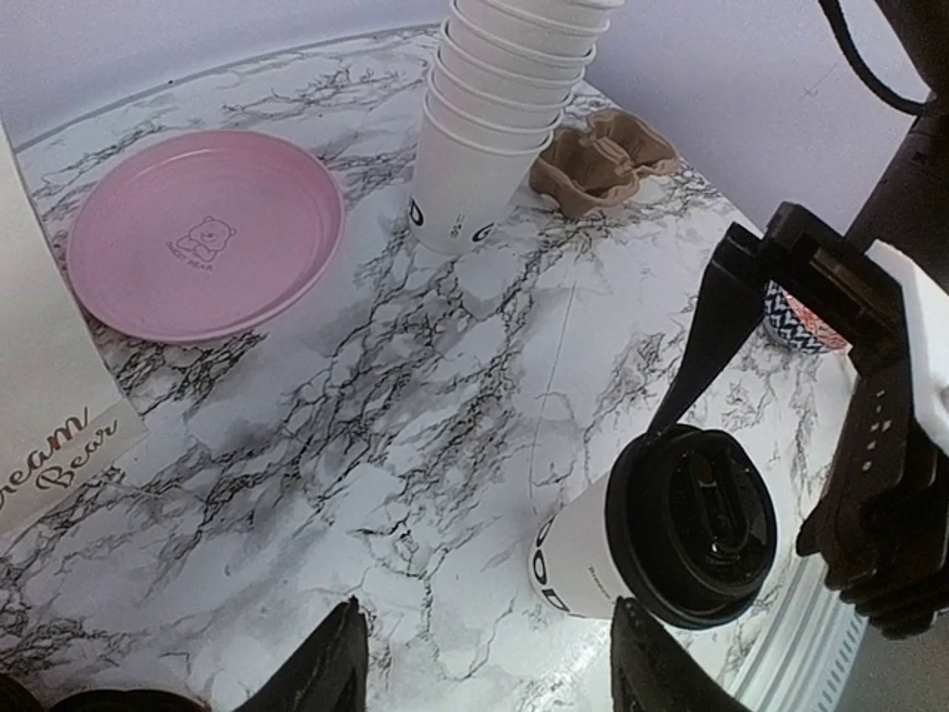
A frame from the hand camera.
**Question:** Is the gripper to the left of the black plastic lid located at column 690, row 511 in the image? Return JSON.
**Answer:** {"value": true}

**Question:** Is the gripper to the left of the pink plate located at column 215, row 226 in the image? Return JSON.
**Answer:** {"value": false}

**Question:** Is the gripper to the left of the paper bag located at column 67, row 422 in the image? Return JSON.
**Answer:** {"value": false}

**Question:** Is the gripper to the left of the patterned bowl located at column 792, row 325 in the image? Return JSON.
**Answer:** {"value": true}

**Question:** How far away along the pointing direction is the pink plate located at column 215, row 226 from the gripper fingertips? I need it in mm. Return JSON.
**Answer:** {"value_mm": 263}

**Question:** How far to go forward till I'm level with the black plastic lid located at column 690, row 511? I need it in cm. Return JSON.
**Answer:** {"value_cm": 7.1}

